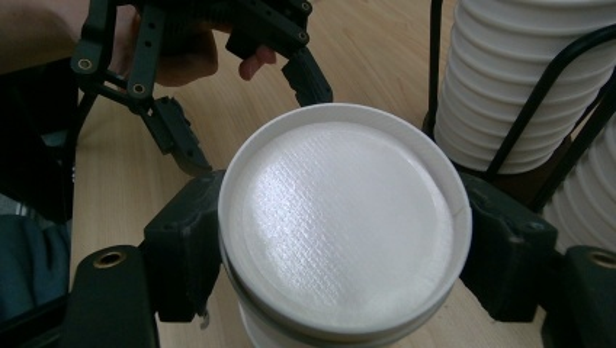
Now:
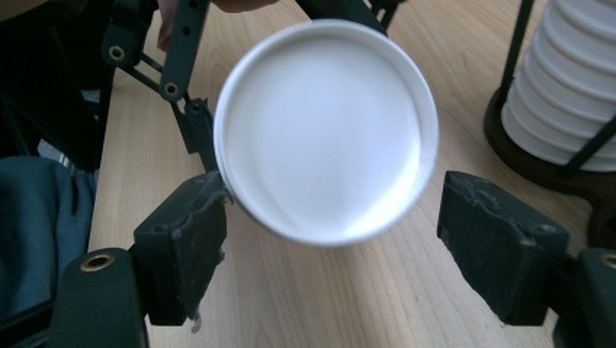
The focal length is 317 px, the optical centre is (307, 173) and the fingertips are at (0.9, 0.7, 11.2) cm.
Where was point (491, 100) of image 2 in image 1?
[425, 119]
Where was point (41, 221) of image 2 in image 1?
[17, 280]
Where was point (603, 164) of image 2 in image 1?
[514, 166]
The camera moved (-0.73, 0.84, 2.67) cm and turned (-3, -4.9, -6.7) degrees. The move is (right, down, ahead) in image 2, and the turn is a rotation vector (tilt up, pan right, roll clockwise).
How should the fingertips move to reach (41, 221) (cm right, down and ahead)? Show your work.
Same point in image 1: (17, 280)
Lens distortion: small
Corrected for the turn = (17, 280) rotated by (3, 4.9, 6.7) degrees = (58, 225)
Parallax in x = 58 − 41 = 17 px
Pixels from centre = 58 − 307 = -249 px
Depth = (focal length × move right − pixels from centre × move ahead) ÷ parallax = (317 × (-0.73) − (-249) × 2.67) ÷ 17 = (-231.41 − (-664.83)) ÷ 17 = 433.42 ÷ 17 = 25.5 cm
Right of the camera ≈ -21.6 cm
Down from the camera ≈ 3.9 cm
Offset = (right, down, depth) − fingertips = (-21.6, 3.9, 25.5) − (0.9, 0.7, 11.2) = (-22.5, 3.2, 14.3) cm
Between the fingers? no
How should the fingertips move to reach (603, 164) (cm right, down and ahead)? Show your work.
Same point in image 1: (514, 166)
Lens distortion: small
Corrected for the turn = (514, 166) rotated by (3, 4.9, 6.7) degrees = (555, 176)
Parallax in x = 555 − 603 = -48 px
Pixels from centre = 555 − 307 = 248 px
Depth = (focal length × move right − pixels from centre × move ahead) ÷ parallax = (317 × (-0.73) − 248 × 2.67) ÷ (-48) = (-231.41 − 662.16) ÷ (-48) = -893.57 ÷ (-48) = 18.6 cm
Right of the camera ≈ 17.6 cm
Down from the camera ≈ -0.5 cm
Offset = (right, down, depth) − fingertips = (17.6, -0.5, 18.6) − (0.9, 0.7, 11.2) = (16.7, -1.2, 7.4) cm
Between the fingers? no
